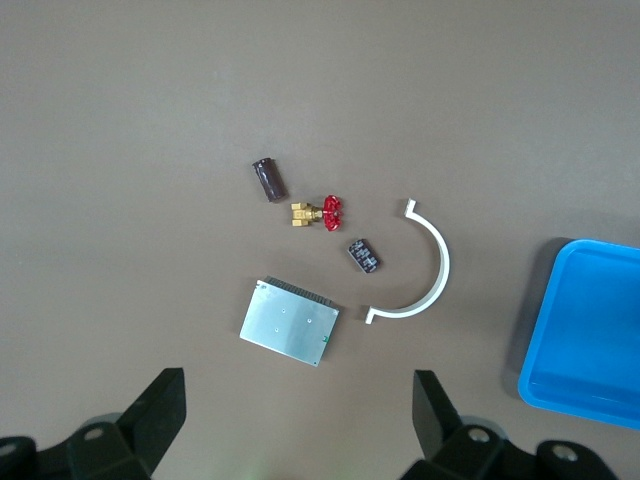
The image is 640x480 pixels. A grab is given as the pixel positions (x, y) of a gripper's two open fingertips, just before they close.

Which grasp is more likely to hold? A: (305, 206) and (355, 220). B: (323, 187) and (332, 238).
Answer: B

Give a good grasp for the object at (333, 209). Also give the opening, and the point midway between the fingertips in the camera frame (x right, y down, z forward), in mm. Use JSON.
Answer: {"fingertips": [[317, 212], [346, 212]], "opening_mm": 42, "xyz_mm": [13, -47, 577]}

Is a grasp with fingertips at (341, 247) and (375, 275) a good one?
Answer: Yes

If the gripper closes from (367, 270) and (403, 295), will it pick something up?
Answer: No

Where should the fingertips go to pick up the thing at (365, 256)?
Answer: [[351, 264], [376, 245]]

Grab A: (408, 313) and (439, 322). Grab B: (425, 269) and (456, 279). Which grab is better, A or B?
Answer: B

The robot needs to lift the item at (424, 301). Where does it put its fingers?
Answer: [[429, 275], [449, 281]]

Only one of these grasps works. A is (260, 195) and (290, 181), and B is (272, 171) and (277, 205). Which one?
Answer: A

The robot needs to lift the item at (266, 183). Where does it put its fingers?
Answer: [[258, 185], [285, 173]]

